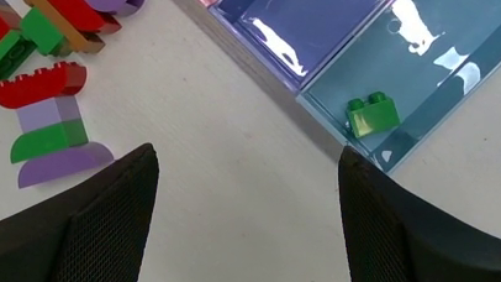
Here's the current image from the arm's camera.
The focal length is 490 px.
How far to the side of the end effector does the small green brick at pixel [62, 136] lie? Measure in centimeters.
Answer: Approximately 14.4 cm to the left.
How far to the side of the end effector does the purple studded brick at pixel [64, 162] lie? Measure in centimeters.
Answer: Approximately 14.3 cm to the left.
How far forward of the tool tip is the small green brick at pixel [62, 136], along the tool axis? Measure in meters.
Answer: About 0.120 m, forward only.
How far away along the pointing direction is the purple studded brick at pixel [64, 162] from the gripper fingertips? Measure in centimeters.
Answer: 10.6 cm more.
